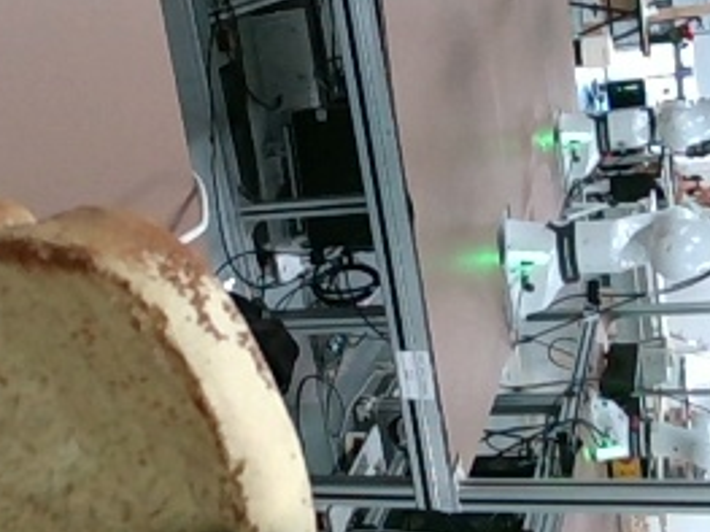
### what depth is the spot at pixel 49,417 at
Roughly 0.5 ft from the viewpoint.

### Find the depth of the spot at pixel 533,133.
Approximately 8.3 ft.

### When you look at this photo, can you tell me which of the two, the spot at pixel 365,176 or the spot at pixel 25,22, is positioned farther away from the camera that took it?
It's the spot at pixel 365,176.

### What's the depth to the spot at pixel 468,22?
Around 6.4 ft.

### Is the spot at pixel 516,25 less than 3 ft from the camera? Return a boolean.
False

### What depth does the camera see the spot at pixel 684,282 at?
Around 6.6 ft.

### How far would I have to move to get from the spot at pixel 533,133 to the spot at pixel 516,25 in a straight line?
About 0.9 ft.

